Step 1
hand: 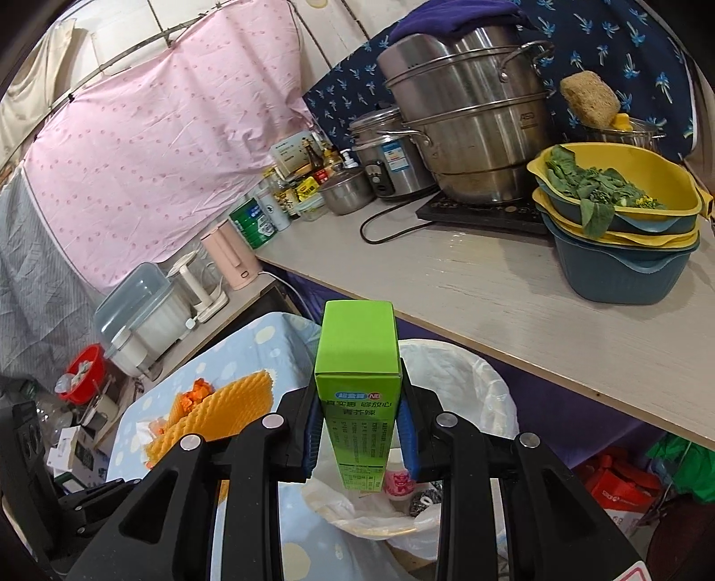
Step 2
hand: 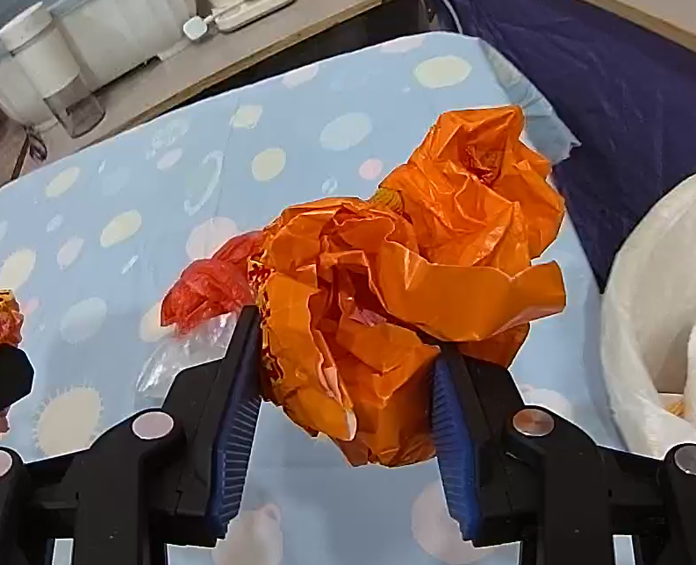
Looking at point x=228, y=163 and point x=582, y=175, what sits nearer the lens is point x=228, y=163.
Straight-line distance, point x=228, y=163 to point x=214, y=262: sixteen centimetres.
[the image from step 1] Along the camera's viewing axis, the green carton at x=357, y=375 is nine centimetres out.
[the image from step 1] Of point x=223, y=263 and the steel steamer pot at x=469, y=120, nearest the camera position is the steel steamer pot at x=469, y=120.
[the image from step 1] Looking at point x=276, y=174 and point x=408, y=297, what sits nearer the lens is point x=408, y=297.
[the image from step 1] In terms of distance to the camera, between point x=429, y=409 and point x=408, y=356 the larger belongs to point x=408, y=356.
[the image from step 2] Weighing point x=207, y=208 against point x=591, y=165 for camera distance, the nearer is point x=207, y=208.
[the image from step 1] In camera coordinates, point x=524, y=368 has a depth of twenty-five centimetres.
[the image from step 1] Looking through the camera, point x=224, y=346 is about sixty-one centimetres away.
